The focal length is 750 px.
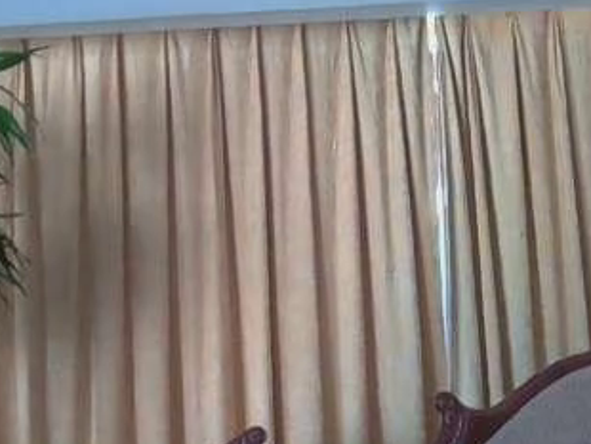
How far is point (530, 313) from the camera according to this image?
2.820m

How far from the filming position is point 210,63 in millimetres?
2905

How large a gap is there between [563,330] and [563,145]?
69.1 cm

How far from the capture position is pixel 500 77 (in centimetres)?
296.9

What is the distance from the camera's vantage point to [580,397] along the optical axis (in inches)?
85.18

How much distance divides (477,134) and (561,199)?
1.283 feet

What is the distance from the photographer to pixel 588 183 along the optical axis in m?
2.922

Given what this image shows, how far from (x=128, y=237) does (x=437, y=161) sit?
1.178 m

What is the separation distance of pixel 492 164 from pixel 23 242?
1.772 meters

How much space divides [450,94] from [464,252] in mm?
601

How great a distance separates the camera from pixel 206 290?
2746 mm

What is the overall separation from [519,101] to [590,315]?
2.761 ft

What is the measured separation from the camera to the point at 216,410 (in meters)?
2.654

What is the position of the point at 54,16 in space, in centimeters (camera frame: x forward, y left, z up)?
(260.5, 83.6, 70.9)

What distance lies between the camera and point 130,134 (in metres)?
2.839

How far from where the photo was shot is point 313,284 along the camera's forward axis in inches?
108.36

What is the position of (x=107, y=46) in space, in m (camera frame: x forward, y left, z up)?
(2.897, 0.722, 0.669)

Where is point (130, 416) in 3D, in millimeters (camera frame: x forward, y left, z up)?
(2668, 606, -714)
